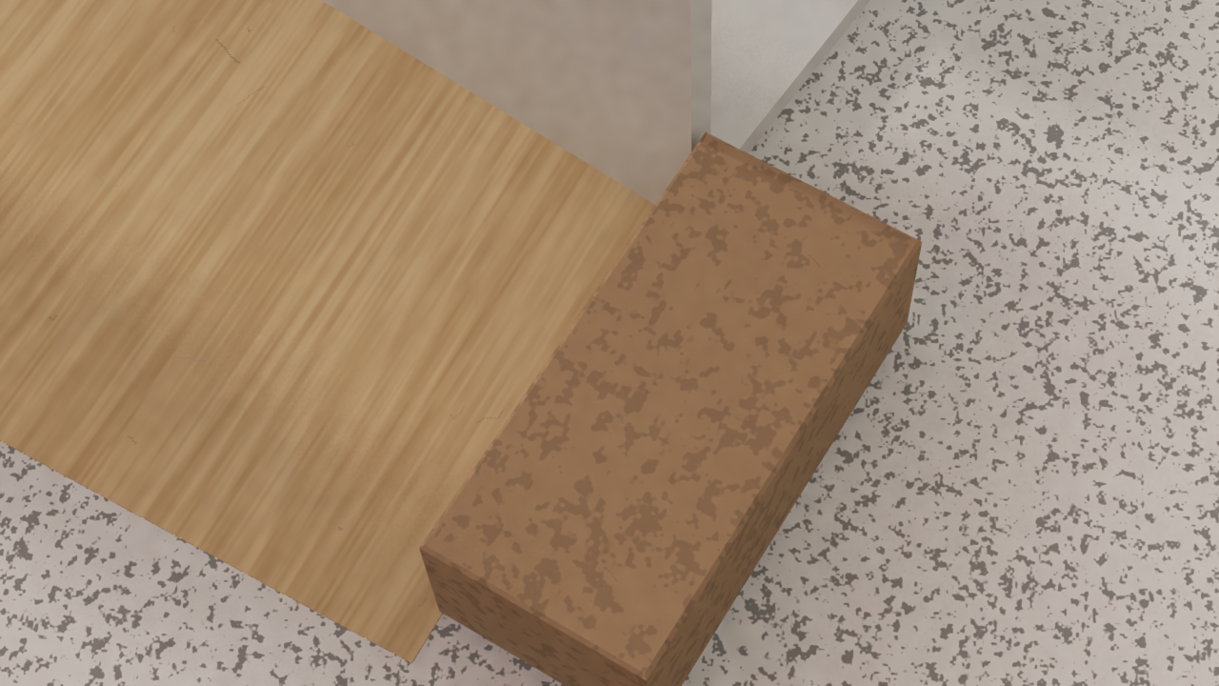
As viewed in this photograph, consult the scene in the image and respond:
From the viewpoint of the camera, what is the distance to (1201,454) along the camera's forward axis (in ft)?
1.463

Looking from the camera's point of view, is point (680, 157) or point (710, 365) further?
point (680, 157)

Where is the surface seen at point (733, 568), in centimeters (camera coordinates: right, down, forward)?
(2.3, 4.2, 41.6)

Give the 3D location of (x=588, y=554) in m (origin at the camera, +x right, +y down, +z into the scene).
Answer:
(-0.004, 0.038, 0.402)

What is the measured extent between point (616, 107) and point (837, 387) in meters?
0.074

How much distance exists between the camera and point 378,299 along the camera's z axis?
46.7cm

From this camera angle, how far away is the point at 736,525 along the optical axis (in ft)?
1.323

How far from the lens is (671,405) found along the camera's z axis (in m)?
0.414

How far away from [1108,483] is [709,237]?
0.094 meters

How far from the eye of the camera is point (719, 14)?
1.596 feet

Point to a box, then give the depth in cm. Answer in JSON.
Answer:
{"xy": [673, 425], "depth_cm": 41.2}

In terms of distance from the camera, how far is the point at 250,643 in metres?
0.436

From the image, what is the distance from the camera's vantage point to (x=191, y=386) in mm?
460

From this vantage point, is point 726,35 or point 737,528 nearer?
point 737,528

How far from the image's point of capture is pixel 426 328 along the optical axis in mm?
464

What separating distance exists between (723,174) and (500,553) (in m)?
0.087

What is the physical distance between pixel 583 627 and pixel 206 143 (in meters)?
0.153

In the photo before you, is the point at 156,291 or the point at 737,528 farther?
the point at 156,291
